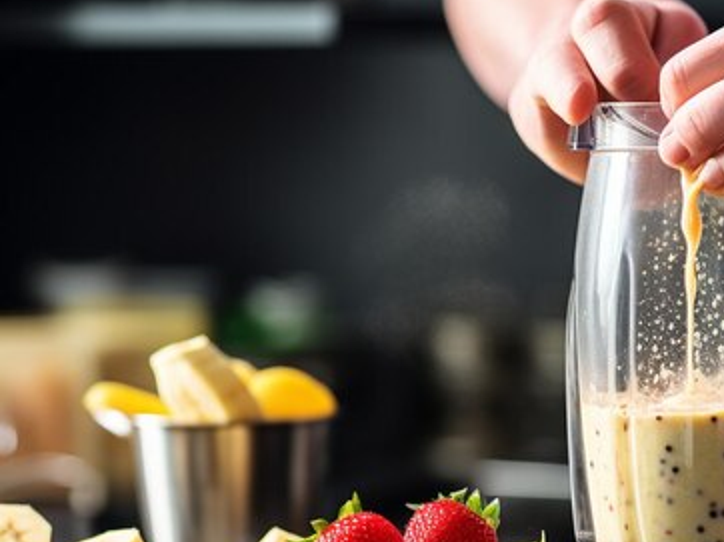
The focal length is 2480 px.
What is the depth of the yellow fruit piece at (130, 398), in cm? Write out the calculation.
Edge pixels: (82, 399), (166, 408)
Actual size ~ 4.9 cm
Size in pixels = sqrt((166 - 82)**2 + (408 - 399)**2) = 84 px
Depth = focal length * actual size / size in pixels = 2480 * 4.9 / 84 = 144.7 cm
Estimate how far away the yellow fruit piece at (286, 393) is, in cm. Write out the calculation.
Edge pixels: (251, 393), (334, 394)
Actual size ~ 5.0 cm
Size in pixels = sqrt((334 - 251)**2 + (394 - 393)**2) = 83 px
Depth = focal length * actual size / size in pixels = 2480 * 5.0 / 83 = 149.4 cm
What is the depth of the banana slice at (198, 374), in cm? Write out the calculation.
Edge pixels: (158, 395), (253, 395)
Actual size ~ 5.5 cm
Size in pixels = 253 - 158 = 95 px
Depth = focal length * actual size / size in pixels = 2480 * 5.5 / 95 = 143.6 cm
